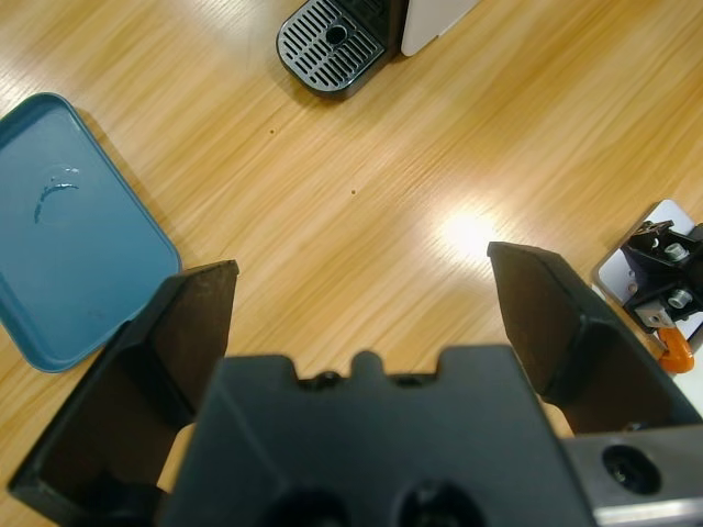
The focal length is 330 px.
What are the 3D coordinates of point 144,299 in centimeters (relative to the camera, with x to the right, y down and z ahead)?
(-20.2, 1.4, 30.7)

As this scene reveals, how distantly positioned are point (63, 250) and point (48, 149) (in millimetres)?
101

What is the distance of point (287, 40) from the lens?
0.29 meters

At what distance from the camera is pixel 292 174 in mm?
314

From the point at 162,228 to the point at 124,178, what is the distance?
6.1 centimetres

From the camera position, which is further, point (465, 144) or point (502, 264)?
point (465, 144)

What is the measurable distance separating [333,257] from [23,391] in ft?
1.06

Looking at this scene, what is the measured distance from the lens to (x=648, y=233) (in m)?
0.29

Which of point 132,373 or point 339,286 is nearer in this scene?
point 132,373

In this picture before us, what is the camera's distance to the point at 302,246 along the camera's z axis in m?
0.31

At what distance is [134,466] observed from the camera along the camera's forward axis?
0.07 metres

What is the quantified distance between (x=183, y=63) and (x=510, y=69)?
1.051 ft

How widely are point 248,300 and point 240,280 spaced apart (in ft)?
0.07

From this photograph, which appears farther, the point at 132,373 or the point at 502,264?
the point at 502,264

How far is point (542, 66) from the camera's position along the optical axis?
0.32 m

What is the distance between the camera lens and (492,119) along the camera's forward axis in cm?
31.9

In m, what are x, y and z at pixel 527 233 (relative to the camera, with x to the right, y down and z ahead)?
(0.163, -0.050, 0.315)

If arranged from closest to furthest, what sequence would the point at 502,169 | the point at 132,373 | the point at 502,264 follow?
the point at 132,373
the point at 502,264
the point at 502,169

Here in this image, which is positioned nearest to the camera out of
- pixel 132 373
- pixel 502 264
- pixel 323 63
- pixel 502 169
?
pixel 132 373

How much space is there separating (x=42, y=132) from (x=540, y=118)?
490 mm

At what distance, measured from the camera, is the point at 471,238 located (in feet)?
1.03

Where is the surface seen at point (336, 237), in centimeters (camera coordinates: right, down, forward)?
(-2.1, -4.5, 31.3)

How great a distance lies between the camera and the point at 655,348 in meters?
0.31
